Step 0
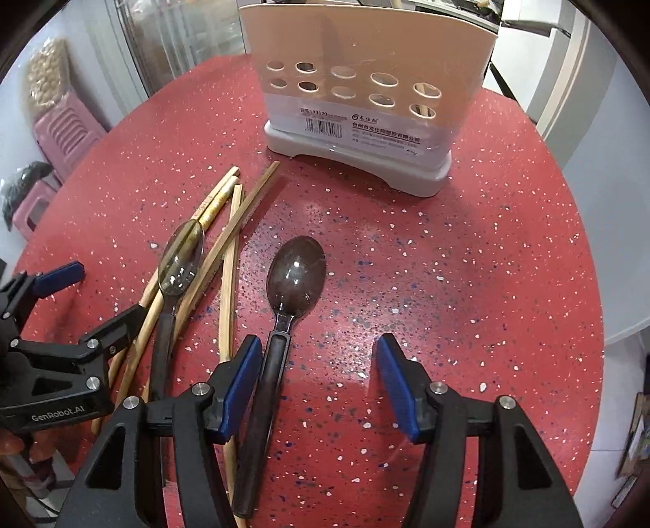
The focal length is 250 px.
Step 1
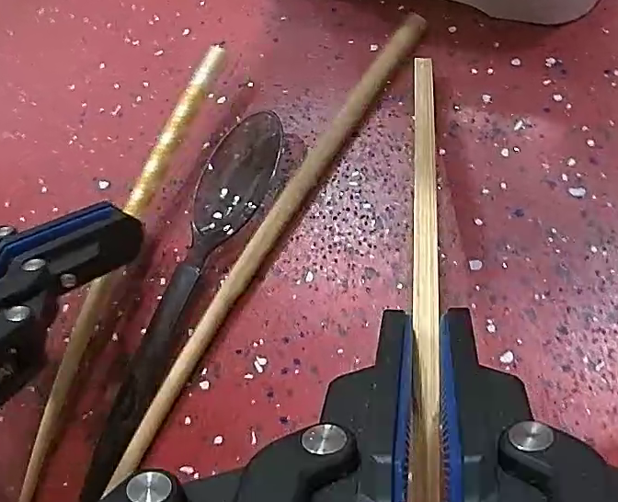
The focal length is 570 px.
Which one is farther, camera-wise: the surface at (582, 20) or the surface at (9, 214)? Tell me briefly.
The surface at (9, 214) is the farther one.

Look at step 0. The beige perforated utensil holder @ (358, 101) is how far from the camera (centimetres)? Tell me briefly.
The camera is 12.5 cm from the beige perforated utensil holder @ (358, 101).

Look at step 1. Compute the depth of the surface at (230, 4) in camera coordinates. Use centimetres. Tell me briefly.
Around 26.3 cm.

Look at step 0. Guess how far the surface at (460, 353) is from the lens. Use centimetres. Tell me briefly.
I'd estimate 12.2 cm.

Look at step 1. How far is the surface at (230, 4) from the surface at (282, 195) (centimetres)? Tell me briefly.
They're about 12.5 cm apart.

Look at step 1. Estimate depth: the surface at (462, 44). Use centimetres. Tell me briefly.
Maybe 19.1 cm.

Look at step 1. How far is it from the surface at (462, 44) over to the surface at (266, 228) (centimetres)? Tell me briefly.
About 9.7 cm, straight-line.

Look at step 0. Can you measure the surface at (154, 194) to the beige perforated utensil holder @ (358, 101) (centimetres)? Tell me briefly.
It comes to 19.1 cm.

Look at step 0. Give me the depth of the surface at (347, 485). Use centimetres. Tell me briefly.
Roughly 9.5 cm.

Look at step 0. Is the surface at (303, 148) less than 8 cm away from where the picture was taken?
no

